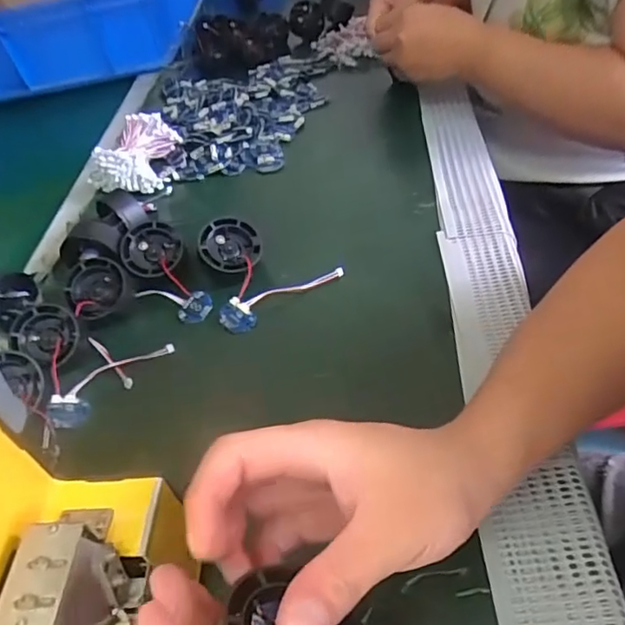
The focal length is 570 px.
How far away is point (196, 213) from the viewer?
57.3cm

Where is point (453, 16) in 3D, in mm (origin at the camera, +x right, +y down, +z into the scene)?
(155, -325, 632)

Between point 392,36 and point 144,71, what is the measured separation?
0.42 meters

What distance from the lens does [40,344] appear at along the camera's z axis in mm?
445

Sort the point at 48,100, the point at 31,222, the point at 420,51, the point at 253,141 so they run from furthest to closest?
1. the point at 31,222
2. the point at 48,100
3. the point at 253,141
4. the point at 420,51

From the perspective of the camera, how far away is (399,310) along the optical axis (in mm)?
467

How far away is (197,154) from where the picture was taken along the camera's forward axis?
2.105ft

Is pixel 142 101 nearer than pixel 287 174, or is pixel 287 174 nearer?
pixel 287 174

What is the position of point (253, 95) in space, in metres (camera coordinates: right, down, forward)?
(-0.073, -0.265, 0.702)

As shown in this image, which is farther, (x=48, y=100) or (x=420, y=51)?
(x=48, y=100)

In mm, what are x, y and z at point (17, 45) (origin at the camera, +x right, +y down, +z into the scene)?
(-418, -379, 815)

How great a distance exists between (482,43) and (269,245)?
0.32 meters

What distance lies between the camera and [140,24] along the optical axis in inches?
32.60

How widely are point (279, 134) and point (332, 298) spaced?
27.2 cm

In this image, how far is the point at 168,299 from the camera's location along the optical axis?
0.48 meters

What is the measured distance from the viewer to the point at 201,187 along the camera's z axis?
0.61 m

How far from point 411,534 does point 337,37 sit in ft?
2.52

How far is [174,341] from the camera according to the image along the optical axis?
1.479 feet

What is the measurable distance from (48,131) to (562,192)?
0.79 m

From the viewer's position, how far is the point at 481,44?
23.50 inches

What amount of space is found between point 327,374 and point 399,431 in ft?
0.62

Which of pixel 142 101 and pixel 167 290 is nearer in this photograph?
pixel 167 290

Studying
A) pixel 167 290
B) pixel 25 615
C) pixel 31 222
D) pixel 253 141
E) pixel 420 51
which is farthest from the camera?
pixel 31 222
